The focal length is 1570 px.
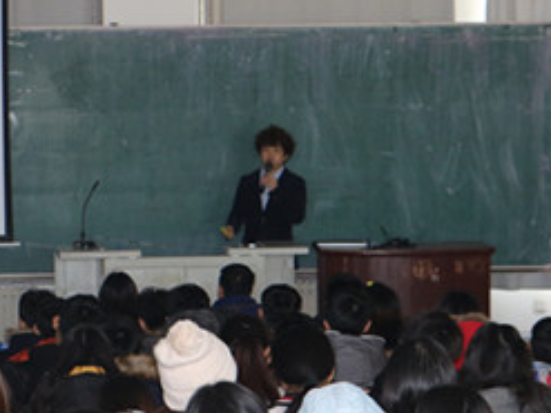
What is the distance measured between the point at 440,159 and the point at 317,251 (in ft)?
3.18

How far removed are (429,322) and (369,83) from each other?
145 inches

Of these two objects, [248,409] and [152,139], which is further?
[152,139]

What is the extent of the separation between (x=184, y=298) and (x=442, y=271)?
2440mm

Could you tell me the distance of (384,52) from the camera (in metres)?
9.08

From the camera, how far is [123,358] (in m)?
5.31

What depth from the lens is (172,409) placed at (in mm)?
4580

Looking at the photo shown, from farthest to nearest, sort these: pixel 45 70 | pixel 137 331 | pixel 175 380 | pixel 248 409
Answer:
pixel 45 70, pixel 137 331, pixel 175 380, pixel 248 409

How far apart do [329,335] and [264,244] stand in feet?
9.98

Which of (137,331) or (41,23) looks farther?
(41,23)

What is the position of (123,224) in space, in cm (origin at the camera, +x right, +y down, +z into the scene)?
(-86, 10, 889)

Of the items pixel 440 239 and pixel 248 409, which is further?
pixel 440 239

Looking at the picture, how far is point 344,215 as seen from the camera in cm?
910

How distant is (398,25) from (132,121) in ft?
5.33

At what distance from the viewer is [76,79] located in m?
8.79

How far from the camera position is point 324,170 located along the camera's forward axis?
9074 millimetres

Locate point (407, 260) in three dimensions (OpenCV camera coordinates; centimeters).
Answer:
(71, 29, 863)

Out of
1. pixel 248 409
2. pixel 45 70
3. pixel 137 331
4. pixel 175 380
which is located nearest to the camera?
pixel 248 409

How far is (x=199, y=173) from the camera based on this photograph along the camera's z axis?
8.96m

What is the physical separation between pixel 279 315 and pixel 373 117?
3036 mm

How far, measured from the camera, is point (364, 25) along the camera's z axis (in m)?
9.05

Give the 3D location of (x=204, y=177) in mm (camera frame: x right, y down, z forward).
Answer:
(-406, -165, 8967)

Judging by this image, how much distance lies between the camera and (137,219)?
889 cm
